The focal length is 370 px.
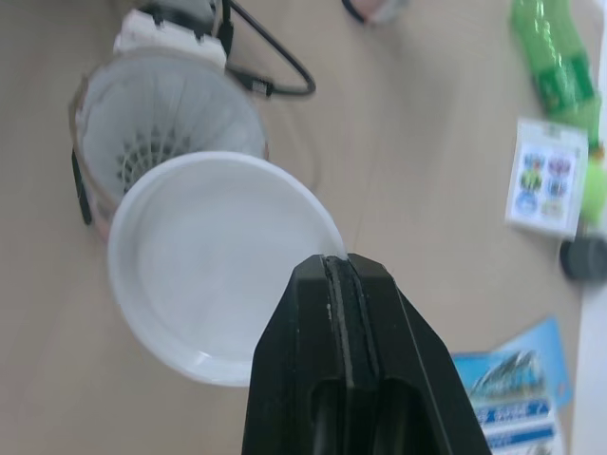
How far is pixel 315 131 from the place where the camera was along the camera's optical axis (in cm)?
32.9

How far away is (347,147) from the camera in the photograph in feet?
1.12

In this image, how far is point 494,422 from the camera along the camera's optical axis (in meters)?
0.38

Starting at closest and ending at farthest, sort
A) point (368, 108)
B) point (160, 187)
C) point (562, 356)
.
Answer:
point (160, 187) → point (368, 108) → point (562, 356)

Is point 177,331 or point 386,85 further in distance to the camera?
point 386,85

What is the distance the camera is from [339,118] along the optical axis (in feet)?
1.12

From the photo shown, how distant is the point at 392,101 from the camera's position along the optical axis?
376mm

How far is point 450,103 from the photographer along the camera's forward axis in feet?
1.37

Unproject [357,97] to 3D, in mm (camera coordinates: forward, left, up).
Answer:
(355, -51, 124)

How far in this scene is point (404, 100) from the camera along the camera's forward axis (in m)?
0.38

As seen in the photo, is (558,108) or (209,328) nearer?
(209,328)

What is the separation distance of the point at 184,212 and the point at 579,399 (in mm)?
560

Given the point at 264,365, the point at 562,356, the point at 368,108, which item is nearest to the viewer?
the point at 264,365

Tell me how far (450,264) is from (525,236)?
0.464 ft

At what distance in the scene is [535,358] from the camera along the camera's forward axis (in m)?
0.43

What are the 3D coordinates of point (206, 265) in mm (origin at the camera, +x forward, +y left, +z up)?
(114, 30, -12)

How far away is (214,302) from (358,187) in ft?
0.82

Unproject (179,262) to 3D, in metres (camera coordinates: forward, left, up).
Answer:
(0.112, 0.038, -0.011)

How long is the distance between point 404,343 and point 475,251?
1.282 ft

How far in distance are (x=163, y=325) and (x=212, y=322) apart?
14 millimetres

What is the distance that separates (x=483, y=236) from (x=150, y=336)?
0.40 metres

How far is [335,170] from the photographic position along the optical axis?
0.34m

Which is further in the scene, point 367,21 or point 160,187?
point 367,21
